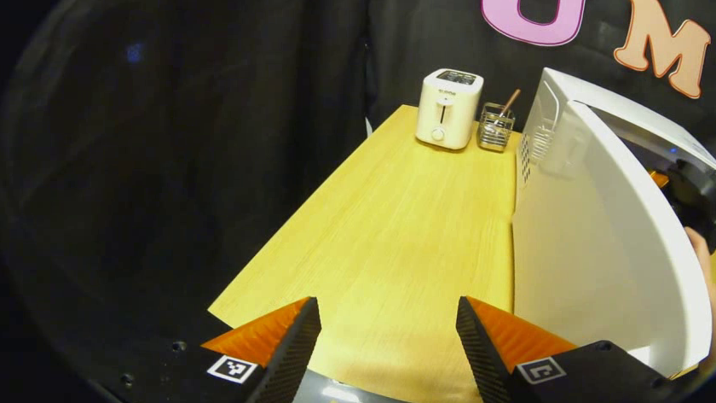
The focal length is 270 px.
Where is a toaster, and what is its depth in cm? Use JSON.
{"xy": [448, 108], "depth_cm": 53.8}
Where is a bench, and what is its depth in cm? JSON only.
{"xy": [391, 249], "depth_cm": 36.7}
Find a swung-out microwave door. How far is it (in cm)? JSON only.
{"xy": [604, 249], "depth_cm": 15.2}
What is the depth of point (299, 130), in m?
0.631
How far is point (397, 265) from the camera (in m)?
0.347
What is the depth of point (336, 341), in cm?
24.8
